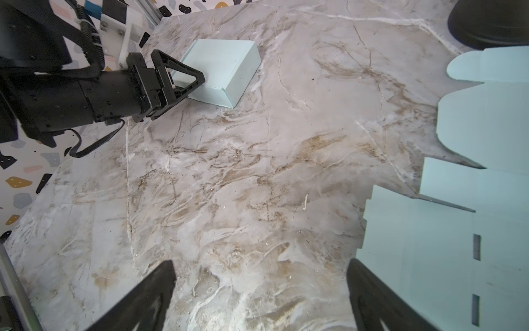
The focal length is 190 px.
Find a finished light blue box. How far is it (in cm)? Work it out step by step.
Location: (228, 60)
Edges: (219, 105), (221, 39)
Size in the image = √((221 - 219)² + (105 - 39)²) = 66 px
True size ≈ 12.0 cm
Distance from the camera = focal length × true size / size in the image = 190 × 12.0 / 66 = 34.5 cm
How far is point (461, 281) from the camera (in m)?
0.152
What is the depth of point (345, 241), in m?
0.191
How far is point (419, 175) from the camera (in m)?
0.190
